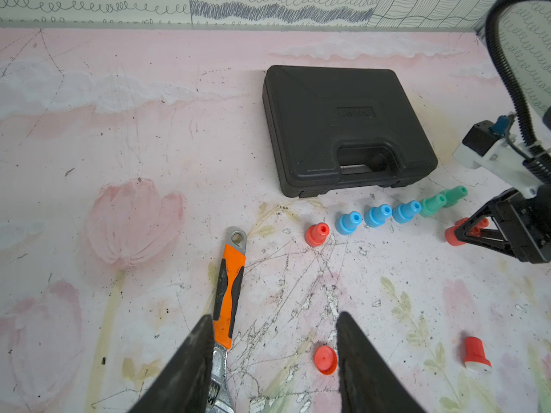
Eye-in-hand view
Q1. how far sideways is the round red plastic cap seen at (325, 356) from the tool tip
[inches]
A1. 2.2 in to the right to line up with the round red plastic cap seen at (325, 356).

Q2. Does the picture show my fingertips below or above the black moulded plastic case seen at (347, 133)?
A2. The fingertips appear below the black moulded plastic case seen at (347, 133) in the picture.

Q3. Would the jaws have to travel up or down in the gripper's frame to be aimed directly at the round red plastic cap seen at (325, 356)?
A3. For pointing at the round red plastic cap seen at (325, 356), the required vertical shift in the gripper's frame is down.

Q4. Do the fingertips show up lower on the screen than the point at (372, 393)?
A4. No.

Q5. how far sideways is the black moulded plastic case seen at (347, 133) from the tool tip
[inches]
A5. 3.9 in to the right to line up with the black moulded plastic case seen at (347, 133).

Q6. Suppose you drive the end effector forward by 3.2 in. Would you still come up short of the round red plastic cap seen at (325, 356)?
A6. Yes.

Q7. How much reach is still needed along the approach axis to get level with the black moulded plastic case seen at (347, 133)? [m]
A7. Approx. 0.273 m.

